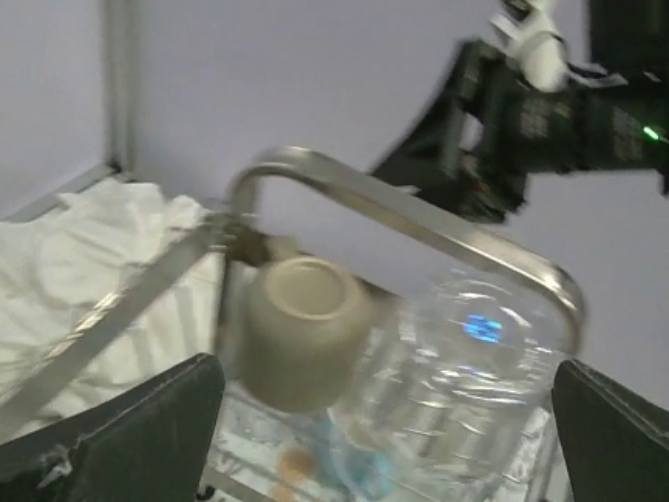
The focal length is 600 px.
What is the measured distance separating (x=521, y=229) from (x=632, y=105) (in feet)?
1.30

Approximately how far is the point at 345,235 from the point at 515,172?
473 mm

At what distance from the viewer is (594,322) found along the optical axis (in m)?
0.75

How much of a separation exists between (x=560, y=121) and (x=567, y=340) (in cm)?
15.5

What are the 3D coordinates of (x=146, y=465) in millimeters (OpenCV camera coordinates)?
(-33, 38, 108)

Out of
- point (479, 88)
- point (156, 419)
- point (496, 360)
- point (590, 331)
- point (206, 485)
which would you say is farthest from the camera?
point (590, 331)

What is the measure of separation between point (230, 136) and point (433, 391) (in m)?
0.69

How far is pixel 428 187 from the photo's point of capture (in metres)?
0.42

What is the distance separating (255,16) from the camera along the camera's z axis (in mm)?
741

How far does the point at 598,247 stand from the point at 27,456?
0.70 metres

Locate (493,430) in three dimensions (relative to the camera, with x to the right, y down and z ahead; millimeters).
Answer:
(66, 75, 241)

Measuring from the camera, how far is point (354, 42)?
698 mm

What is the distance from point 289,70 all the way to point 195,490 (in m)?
0.69

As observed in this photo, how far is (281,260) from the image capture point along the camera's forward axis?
0.29 metres

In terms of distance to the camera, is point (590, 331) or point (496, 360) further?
point (590, 331)

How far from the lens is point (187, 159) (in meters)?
0.93

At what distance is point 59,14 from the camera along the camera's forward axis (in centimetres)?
75.9

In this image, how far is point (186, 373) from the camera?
0.13m

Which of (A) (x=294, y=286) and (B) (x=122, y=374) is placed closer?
(A) (x=294, y=286)

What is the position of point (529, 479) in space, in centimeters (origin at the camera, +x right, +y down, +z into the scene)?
(22.7, 26.8, 66.6)

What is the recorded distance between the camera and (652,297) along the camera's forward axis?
68.8cm

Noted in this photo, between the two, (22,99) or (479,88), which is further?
(22,99)

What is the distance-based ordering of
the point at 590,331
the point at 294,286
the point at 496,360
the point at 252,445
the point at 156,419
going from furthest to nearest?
the point at 590,331 > the point at 252,445 > the point at 294,286 > the point at 496,360 > the point at 156,419
